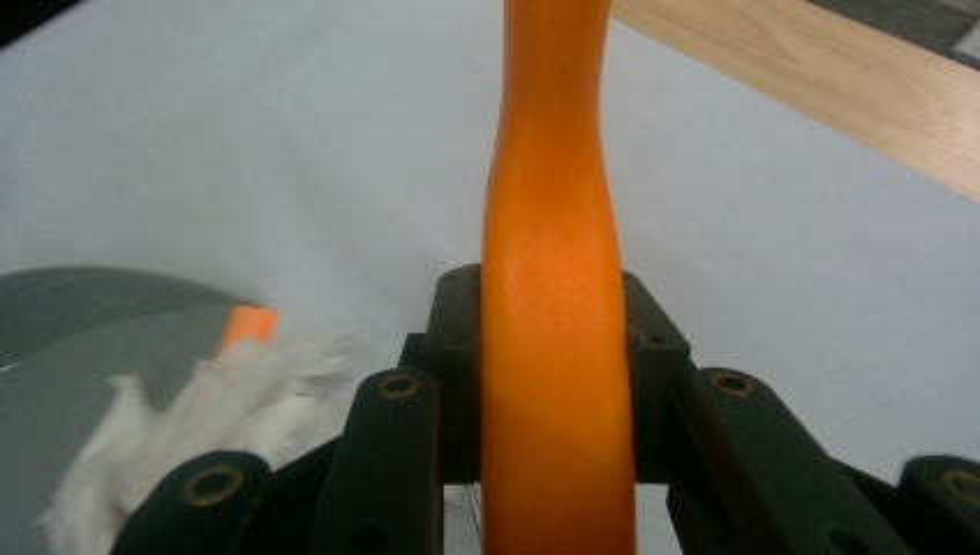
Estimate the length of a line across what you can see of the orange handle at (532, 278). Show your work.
True span ~ 2.3 cm
Opposite edges: (484, 280), (621, 275)
Span in pixels = sqrt((621 - 484)**2 + (280 - 275)**2) = 137 px
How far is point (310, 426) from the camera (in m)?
0.193
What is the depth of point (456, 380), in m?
0.078
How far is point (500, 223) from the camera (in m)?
0.086
